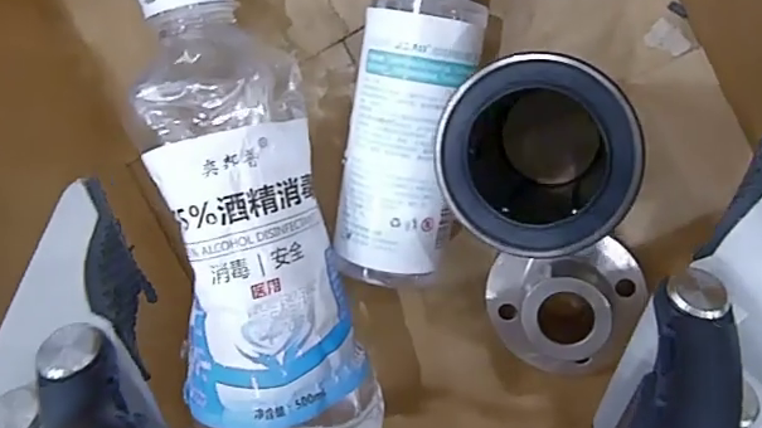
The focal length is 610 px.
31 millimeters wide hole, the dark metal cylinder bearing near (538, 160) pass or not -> nope
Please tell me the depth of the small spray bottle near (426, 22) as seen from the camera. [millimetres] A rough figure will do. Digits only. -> 195
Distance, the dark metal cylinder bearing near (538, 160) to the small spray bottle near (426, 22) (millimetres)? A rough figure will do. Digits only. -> 64
